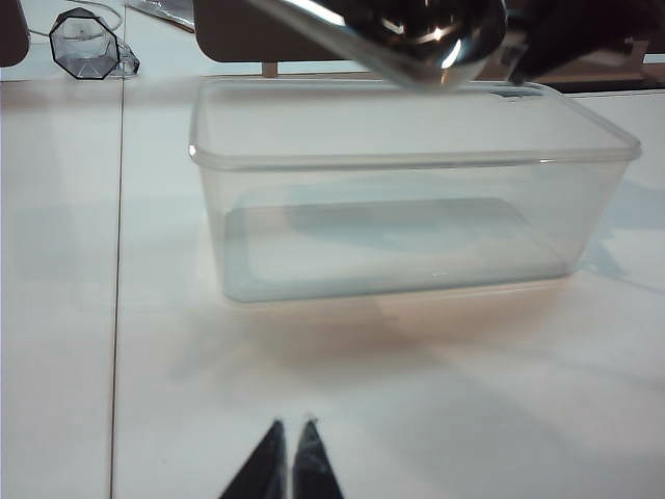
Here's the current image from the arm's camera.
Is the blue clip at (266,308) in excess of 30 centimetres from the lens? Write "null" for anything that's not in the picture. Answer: null
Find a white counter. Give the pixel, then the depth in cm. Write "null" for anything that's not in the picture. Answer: (416,415), 24.9 centimetres
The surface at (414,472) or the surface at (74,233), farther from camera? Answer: the surface at (74,233)
